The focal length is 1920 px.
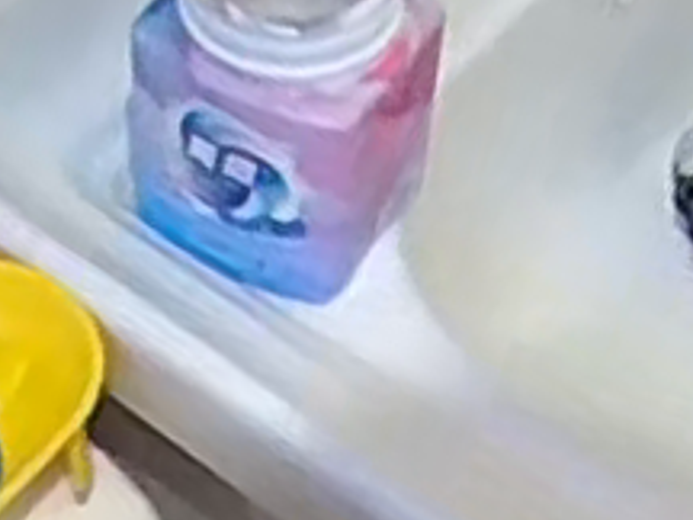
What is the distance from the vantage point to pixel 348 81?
0.615 m

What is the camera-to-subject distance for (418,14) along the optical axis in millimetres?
657

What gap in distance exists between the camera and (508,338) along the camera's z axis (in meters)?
0.727

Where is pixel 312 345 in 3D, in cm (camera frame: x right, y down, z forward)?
(-1.2, 3.0, 66.7)

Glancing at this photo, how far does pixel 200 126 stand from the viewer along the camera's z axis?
0.647m

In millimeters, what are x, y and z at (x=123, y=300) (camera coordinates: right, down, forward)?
(-74, 13, 640)

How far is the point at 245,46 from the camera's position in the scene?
618 mm

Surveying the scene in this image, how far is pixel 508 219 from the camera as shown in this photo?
0.812m

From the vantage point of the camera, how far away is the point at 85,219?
69.2cm

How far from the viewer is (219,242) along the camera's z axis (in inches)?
26.94

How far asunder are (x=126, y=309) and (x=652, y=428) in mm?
209

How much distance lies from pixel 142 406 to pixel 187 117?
10.0 cm

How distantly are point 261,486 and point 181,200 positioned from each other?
0.110m

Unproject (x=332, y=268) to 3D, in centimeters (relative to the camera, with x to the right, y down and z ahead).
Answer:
(-0.5, 0.3, 68.2)

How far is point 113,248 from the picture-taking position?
2.244 ft

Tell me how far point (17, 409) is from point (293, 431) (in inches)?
4.04

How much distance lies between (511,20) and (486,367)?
0.676ft
